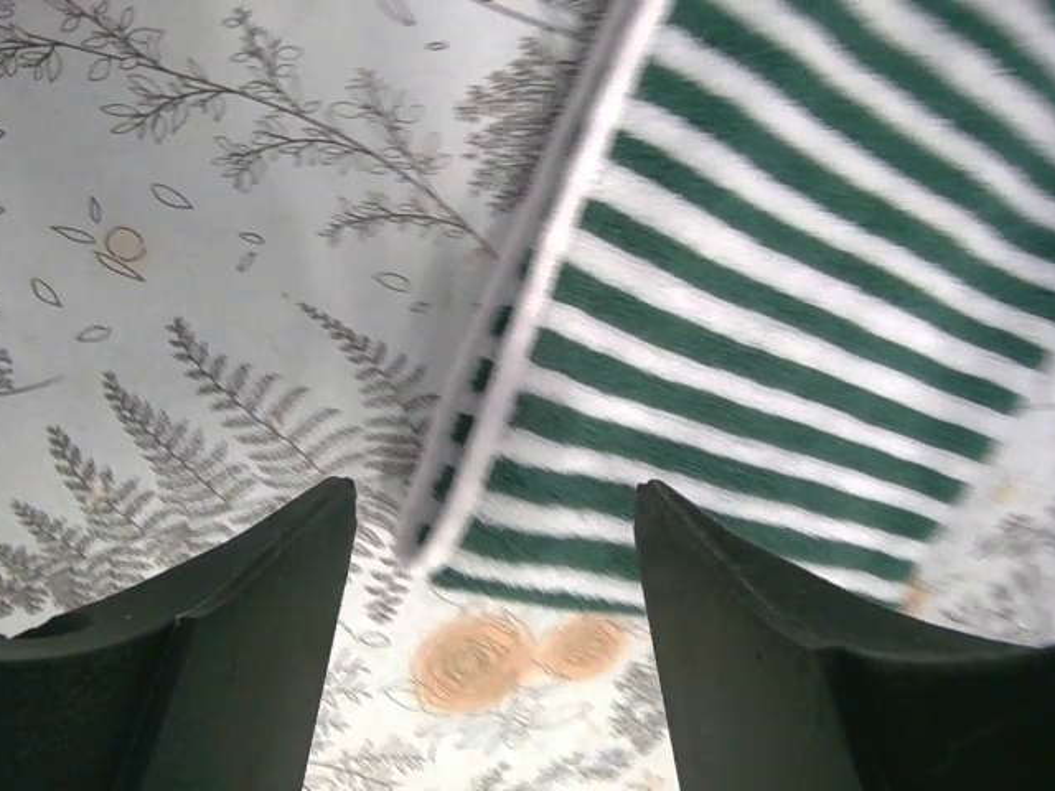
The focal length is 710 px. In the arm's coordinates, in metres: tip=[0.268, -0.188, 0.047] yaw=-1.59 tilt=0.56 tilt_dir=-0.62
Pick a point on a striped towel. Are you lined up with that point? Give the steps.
Striped towel: pixel (839, 238)
Where the gripper would land: (442, 414)
Offset right in the image ≈ 0.107 m
Offset up in the image ≈ 0.043 m
Image right, in the arm's axes = (cos(yaw), sin(yaw)) = (cos(-1.59), sin(-1.59)) = (-0.019, -1.000)
Image up, in the arm's axes = (-sin(yaw), cos(yaw)) = (1.000, -0.019)
Move = offset right · image right + offset up · image up = 0.107 · (-0.019, -1.000) + 0.043 · (1.000, -0.019) = (0.041, -0.108) m
New position = tip + move = (0.268, -0.188) + (0.041, -0.108) = (0.309, -0.296) m
Length of the move = √(0.041² + (-0.108)²) = 0.116 m
Lined up (within 0.02 m)? 0.116 ≥ 0.02, so no
